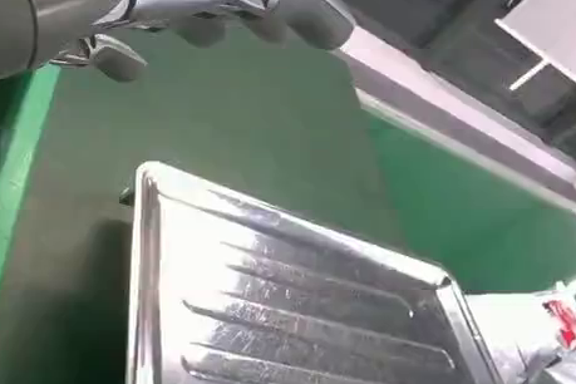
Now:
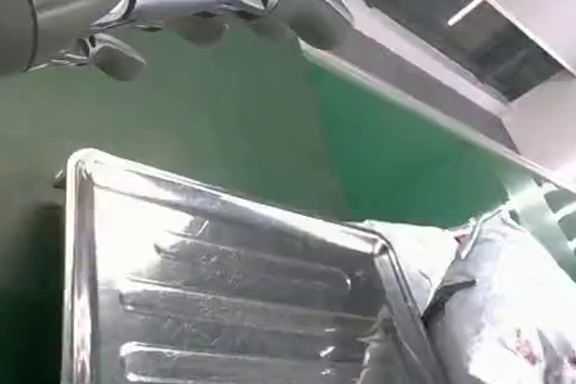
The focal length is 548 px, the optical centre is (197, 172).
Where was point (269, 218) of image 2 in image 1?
[328, 240]
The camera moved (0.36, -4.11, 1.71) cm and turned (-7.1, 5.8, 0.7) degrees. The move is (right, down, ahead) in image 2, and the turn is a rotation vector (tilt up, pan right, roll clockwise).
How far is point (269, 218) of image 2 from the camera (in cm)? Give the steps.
Same point in image 1: (328, 240)
Lens distortion: small
Corrected for the turn = (328, 240) rotated by (7.1, -5.8, -0.7) degrees = (270, 170)
Parallax in y = 170 - 218 = -48 px
Pixels from centre = 170 - 172 = -2 px
Depth = (focal length × move down - pixels from centre × move ahead) / parallax = (548 × (-4.11) - (-2) × 1.71) / (-48) = (-2252.28 - (-3.42)) / (-48) = -2248.86 / (-48) = 46.9 cm
